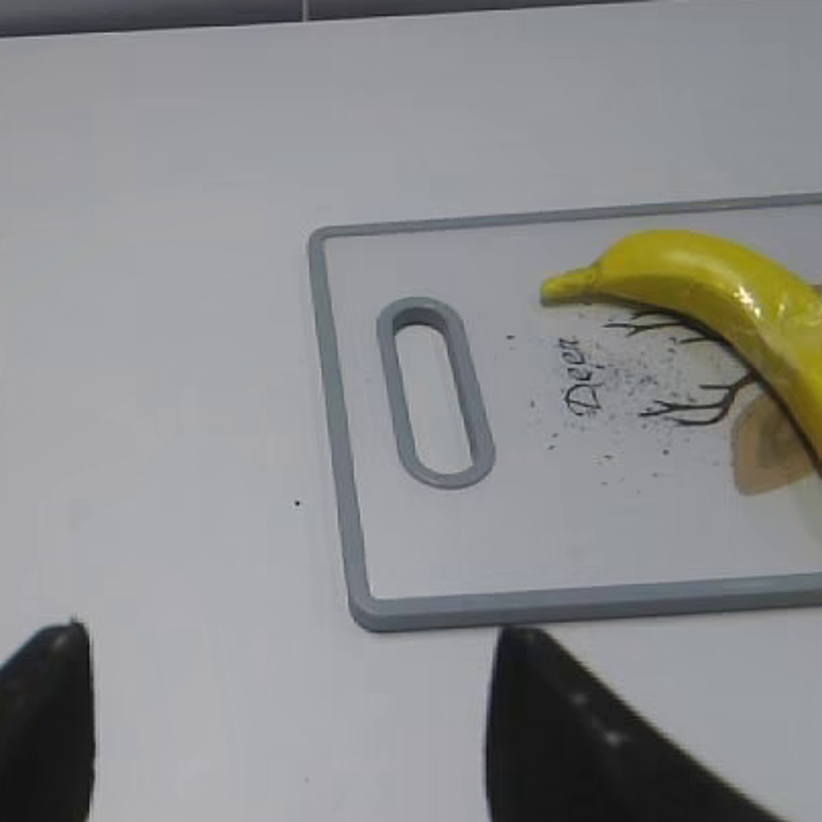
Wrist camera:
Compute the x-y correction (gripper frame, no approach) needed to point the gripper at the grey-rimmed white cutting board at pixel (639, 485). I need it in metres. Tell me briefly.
Go 0.14 m right and 0.09 m down.
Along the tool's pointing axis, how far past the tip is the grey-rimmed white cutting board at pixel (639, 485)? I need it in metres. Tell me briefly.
Around 0.27 m forward.
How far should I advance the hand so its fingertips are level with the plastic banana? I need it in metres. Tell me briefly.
It's 0.33 m.
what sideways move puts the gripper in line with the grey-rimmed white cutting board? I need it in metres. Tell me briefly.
About 0.14 m right.
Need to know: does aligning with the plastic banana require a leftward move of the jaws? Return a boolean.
false
